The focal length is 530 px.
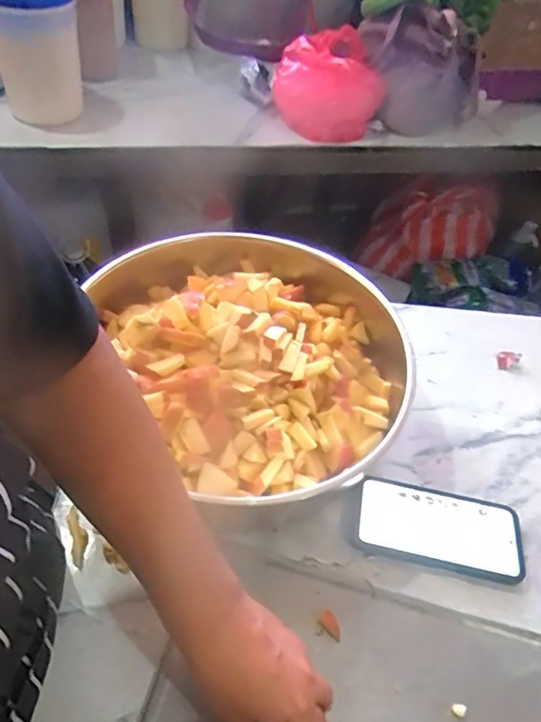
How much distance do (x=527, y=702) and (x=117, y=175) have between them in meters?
1.372

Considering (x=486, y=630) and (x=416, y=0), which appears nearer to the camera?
(x=486, y=630)

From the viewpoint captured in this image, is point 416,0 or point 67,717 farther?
point 416,0

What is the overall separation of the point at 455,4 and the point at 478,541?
1062 mm

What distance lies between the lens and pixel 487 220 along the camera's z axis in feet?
5.451

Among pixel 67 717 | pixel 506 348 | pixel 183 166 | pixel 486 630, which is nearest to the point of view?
pixel 67 717

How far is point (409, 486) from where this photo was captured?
0.562 m

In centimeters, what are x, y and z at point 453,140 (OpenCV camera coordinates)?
(42.8, -51.5, 124.3)

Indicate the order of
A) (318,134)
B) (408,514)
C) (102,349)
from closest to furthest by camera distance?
(102,349), (408,514), (318,134)

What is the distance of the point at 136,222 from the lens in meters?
1.445

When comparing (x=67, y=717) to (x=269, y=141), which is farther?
(x=269, y=141)

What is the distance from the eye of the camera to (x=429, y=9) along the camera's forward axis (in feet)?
3.700

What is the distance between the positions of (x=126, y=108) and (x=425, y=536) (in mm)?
1053

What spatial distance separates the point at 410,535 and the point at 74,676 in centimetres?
32.3

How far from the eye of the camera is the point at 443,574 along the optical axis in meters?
0.506

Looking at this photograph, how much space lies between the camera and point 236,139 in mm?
1150

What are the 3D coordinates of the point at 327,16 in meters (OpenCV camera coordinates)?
(0.139, -0.834, 1.286)

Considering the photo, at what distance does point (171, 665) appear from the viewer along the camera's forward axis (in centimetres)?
43.4

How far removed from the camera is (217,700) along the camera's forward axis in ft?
1.285

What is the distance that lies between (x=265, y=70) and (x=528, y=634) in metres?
1.158

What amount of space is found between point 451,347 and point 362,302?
152mm

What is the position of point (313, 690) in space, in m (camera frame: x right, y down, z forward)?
(0.028, 0.216, 0.349)

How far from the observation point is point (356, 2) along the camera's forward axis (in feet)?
4.215
